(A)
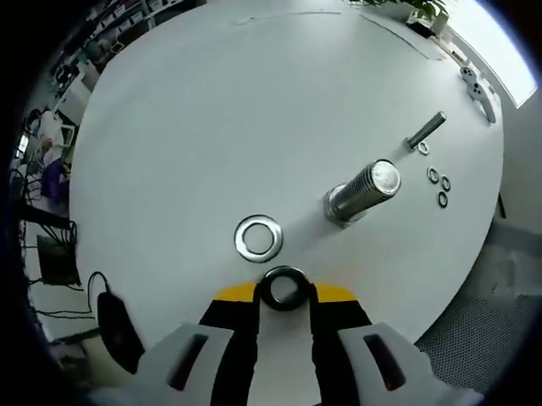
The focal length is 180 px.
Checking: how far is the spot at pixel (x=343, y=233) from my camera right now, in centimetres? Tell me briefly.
13.1 centimeters.
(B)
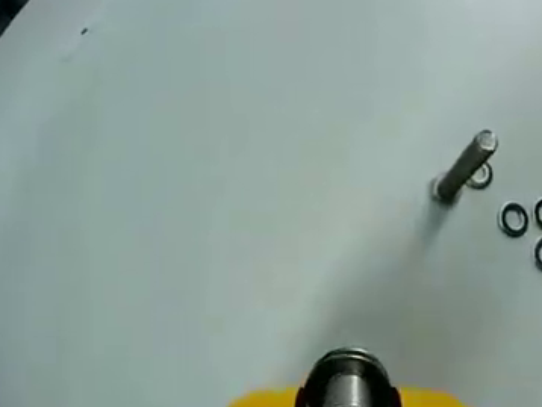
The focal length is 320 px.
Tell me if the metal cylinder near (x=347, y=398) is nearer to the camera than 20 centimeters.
yes
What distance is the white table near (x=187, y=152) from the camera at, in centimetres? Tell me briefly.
19.4 centimeters or so.
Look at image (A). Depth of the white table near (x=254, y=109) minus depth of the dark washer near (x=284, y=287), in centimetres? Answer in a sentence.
It's 3.2 centimeters farther away.
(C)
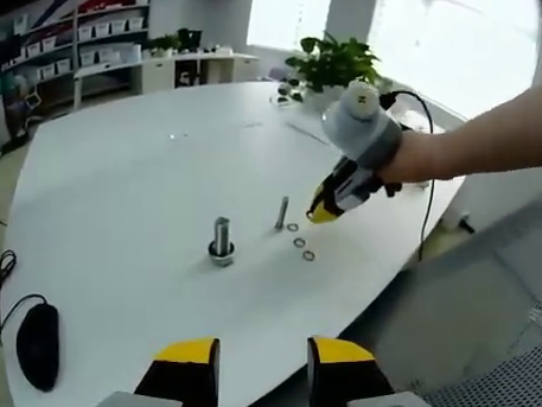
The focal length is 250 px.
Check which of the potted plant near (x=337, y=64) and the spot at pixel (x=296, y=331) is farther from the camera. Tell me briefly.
Looks like the potted plant near (x=337, y=64).
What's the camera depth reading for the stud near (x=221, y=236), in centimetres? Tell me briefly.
29.8 centimeters, roughly.
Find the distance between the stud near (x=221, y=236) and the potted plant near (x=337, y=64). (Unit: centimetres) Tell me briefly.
Roughly 91.2 centimeters.
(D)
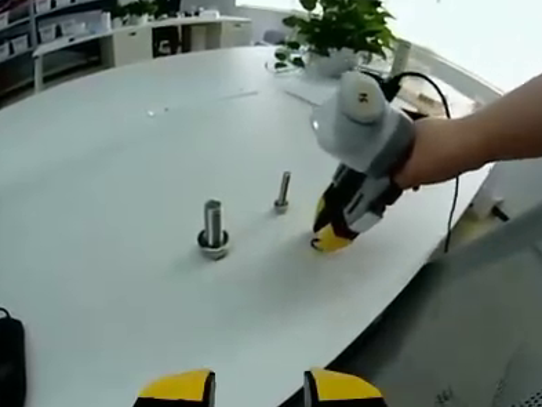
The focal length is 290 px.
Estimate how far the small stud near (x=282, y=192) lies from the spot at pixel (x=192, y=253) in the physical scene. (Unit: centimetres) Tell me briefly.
About 13.6 centimeters apart.
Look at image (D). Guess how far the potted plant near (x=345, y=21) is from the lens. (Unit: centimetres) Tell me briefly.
86.9 centimeters, roughly.
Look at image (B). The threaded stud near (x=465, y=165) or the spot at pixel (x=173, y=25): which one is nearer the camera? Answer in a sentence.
The nearer one is the threaded stud near (x=465, y=165).
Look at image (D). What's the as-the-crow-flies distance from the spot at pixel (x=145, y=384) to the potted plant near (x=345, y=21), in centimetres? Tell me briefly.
roughly 111.6 centimeters
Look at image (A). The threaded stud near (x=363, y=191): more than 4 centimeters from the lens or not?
yes
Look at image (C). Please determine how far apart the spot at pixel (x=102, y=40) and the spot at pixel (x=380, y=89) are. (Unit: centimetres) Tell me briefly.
About 528.4 centimeters apart.
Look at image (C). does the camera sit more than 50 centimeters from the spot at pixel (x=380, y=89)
yes
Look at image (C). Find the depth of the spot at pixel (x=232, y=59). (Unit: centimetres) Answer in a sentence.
The depth is 304.6 centimeters.
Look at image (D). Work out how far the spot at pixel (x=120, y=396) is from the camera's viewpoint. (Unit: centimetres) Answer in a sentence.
The depth is 18.6 centimeters.
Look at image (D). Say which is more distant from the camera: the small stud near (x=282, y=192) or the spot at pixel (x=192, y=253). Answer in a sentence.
The small stud near (x=282, y=192), it's more distant.
